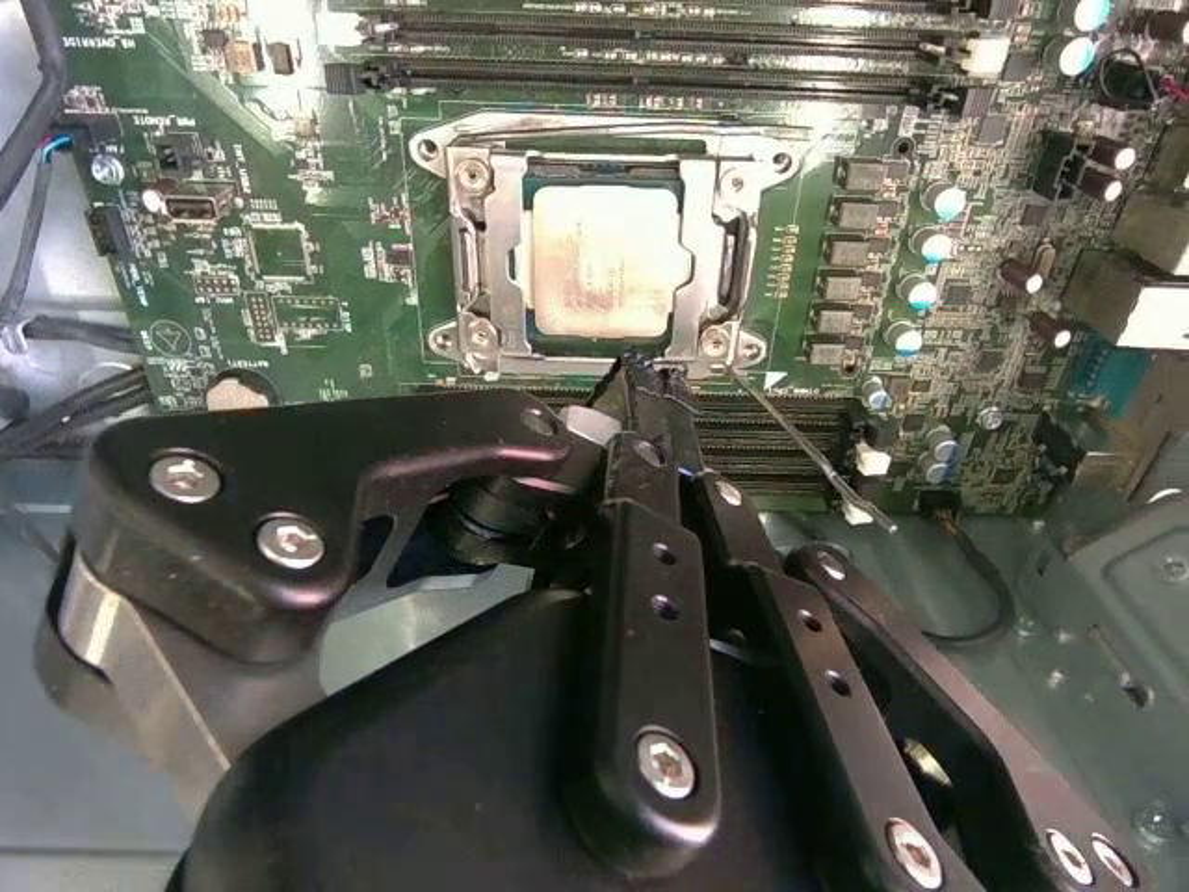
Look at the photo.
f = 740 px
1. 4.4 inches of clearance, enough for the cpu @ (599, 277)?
yes
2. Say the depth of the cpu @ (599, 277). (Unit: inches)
about 8.1 inches
